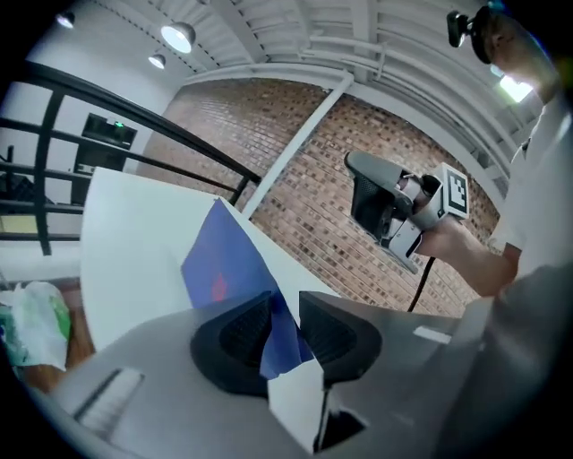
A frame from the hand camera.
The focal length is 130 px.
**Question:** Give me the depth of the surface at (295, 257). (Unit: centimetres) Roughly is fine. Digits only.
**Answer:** 128

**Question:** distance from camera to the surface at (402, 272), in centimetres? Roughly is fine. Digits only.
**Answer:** 94

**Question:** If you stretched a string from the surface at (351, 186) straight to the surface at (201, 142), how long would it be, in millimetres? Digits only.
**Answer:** 1203

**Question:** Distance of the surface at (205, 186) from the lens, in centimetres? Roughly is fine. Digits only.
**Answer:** 168

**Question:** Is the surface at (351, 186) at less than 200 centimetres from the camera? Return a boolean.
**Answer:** true

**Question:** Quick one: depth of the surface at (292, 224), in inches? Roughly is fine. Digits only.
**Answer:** 51

